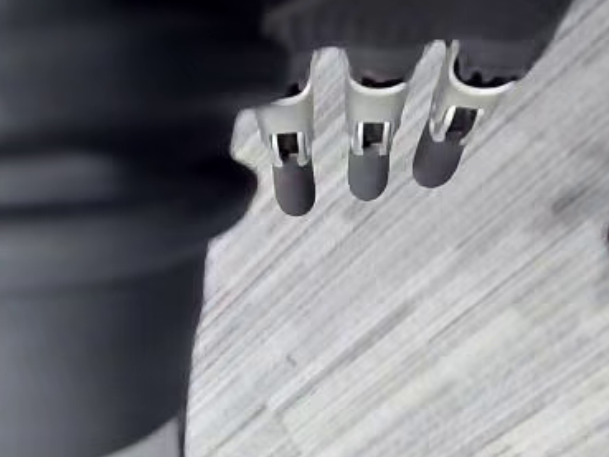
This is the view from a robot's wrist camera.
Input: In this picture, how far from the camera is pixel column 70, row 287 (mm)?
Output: Looks like 48 millimetres.
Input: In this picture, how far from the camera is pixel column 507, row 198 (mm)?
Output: Looks like 539 millimetres.
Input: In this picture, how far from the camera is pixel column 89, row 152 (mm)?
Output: Looks like 47 millimetres.
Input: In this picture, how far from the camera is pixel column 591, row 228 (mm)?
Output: Looks like 511 millimetres.
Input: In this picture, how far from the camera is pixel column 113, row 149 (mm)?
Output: Looks like 49 millimetres.
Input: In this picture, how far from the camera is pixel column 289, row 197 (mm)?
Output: Looks like 172 millimetres.
